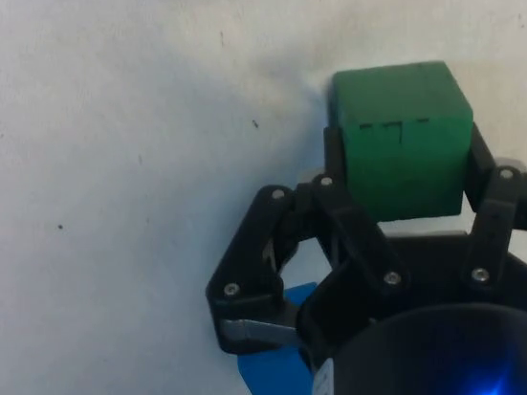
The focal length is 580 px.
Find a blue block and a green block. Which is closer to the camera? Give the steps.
Blue block: at (277, 377), depth: about 30.1 cm
Green block: at (389, 147), depth: about 20.8 cm
Depths: 20.8 < 30.1
Answer: green block
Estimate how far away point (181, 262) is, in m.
0.313
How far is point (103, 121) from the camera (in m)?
0.260
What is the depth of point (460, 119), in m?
0.204
